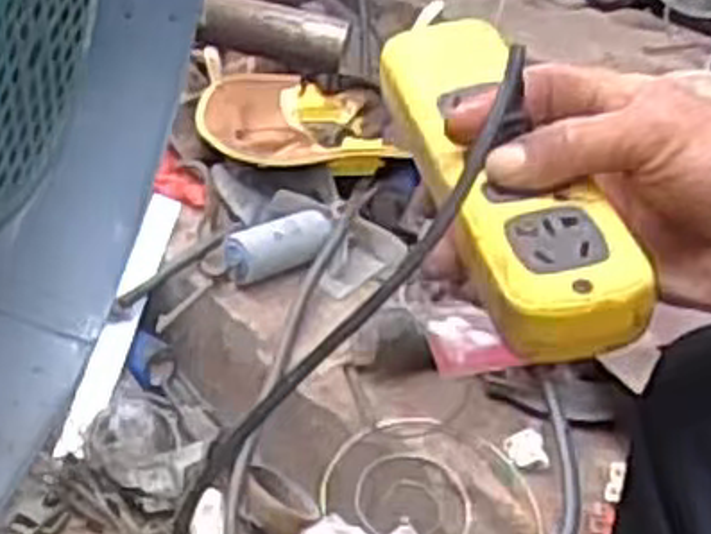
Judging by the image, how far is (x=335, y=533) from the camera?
3.540ft

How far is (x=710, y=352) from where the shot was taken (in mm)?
609

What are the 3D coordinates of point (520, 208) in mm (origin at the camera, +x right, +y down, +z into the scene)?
(62, -24, 495)

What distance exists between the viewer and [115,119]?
0.54 meters

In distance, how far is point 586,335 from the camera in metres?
0.47

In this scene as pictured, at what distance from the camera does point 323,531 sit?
1078 mm

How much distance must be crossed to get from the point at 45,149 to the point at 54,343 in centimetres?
14.7

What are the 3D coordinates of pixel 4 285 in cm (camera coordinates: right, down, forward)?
(-15.7, 1.0, 52.0)

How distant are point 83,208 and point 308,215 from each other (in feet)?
2.22

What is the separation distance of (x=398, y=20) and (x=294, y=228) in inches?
22.52

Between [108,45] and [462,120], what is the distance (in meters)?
0.16

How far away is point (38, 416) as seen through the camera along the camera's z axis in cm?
49.4

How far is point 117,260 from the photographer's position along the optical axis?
1.758 feet

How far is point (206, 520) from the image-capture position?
3.441ft

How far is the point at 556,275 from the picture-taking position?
46.7 centimetres

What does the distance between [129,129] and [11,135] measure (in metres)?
0.18

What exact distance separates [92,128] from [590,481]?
622 mm

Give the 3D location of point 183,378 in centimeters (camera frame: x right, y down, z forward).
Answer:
(-17.7, 11.6, 122.2)
